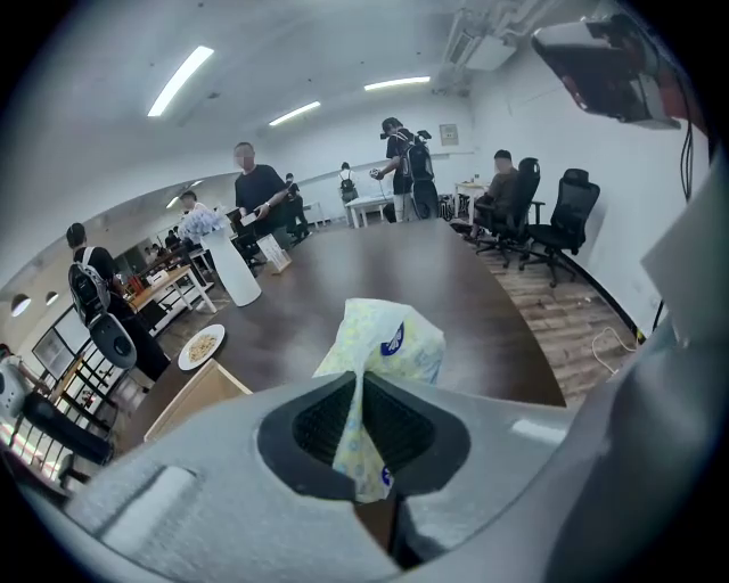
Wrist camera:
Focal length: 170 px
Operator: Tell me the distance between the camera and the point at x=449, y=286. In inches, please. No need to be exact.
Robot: 14 inches.
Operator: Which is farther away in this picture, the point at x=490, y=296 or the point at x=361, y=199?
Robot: The point at x=361, y=199.
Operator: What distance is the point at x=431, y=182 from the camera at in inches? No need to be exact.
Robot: 57 inches.
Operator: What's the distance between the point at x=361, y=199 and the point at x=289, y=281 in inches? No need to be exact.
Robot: 84 inches.
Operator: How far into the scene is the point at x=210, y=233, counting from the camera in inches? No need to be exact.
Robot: 14 inches.
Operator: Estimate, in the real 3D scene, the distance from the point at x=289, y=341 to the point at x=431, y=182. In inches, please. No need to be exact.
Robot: 71 inches.
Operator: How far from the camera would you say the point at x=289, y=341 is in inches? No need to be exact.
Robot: 13 inches.
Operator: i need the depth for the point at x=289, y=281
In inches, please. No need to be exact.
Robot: 22 inches.
